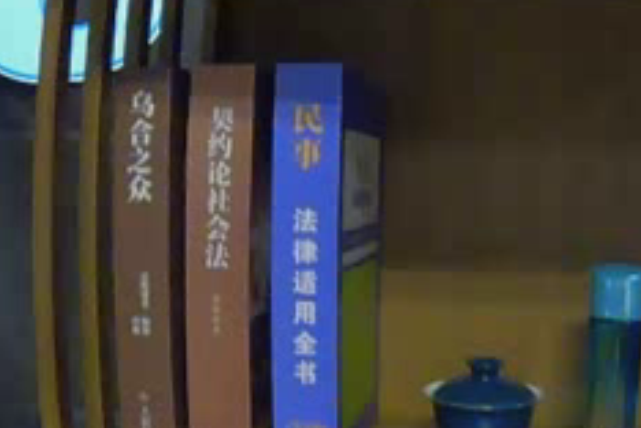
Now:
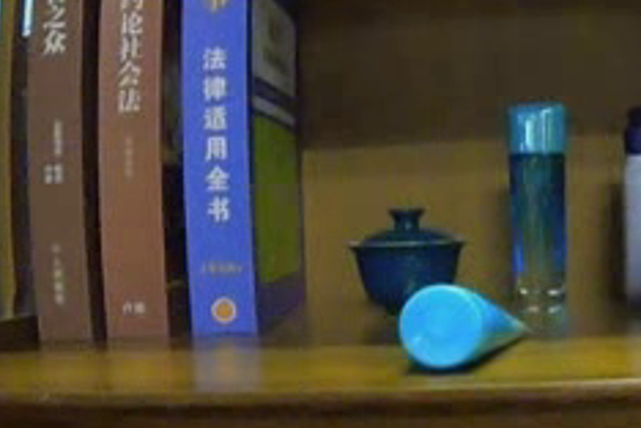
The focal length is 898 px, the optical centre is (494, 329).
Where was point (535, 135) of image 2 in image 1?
[618, 300]
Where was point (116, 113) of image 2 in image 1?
[203, 267]
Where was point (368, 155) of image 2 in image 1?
[449, 278]
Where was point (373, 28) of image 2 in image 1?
[458, 141]
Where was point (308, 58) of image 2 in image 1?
[391, 177]
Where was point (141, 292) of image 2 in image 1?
out of view
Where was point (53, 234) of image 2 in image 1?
[141, 383]
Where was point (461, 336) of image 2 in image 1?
out of view
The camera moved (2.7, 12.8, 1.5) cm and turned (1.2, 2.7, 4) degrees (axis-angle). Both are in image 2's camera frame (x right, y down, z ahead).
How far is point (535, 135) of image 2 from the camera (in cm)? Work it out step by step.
In image 1: (618, 300)
Lens distortion: too large to triangulate
Depth ~ 57.5 cm
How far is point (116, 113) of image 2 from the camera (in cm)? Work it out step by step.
In image 1: (203, 267)
Lens distortion: too large to triangulate
Depth ~ 49.0 cm
